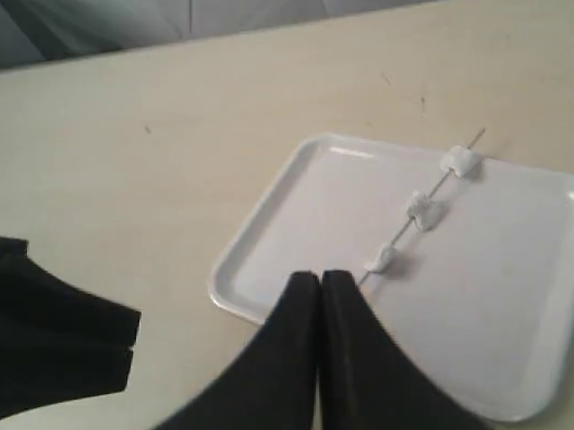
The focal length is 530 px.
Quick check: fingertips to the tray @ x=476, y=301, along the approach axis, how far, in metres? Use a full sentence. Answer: Along the tool axis, the tray @ x=476, y=301 sits beyond the tool tip by 0.211 m.
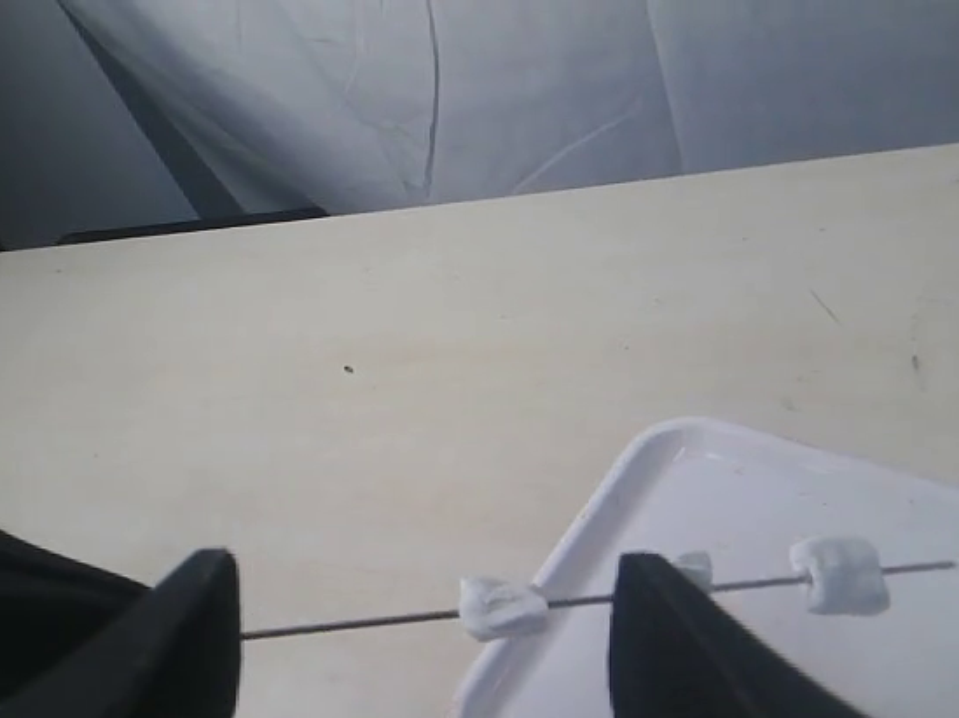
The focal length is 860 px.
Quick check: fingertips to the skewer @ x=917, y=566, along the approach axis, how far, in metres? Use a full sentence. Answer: Along the tool axis, the skewer @ x=917, y=566 sits beyond the tool tip by 0.180 m.
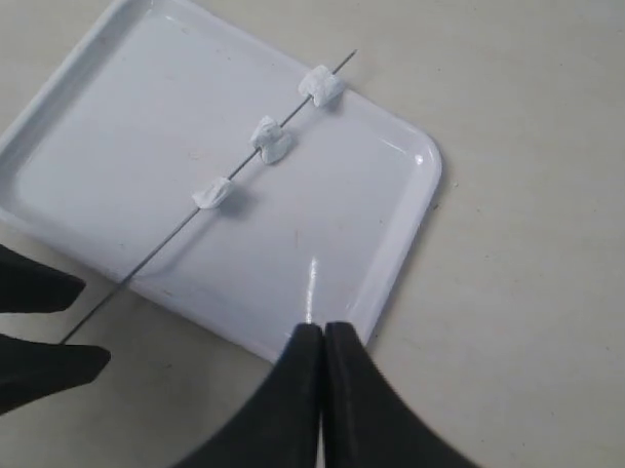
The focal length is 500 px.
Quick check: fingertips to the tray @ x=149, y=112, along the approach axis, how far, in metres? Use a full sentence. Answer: Along the tool axis, the tray @ x=149, y=112 sits beyond the tool tip by 0.257 m.
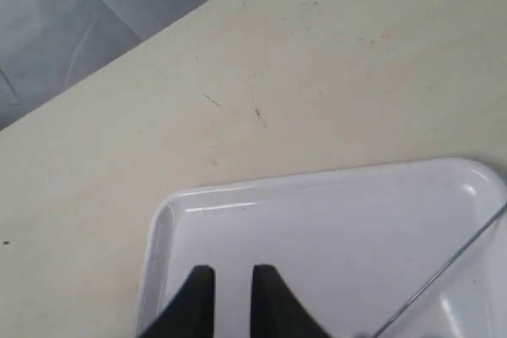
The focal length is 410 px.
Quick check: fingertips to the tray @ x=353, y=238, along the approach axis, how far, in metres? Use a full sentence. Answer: Along the tool axis, the tray @ x=353, y=238 sits beyond the tool tip by 0.150 m.
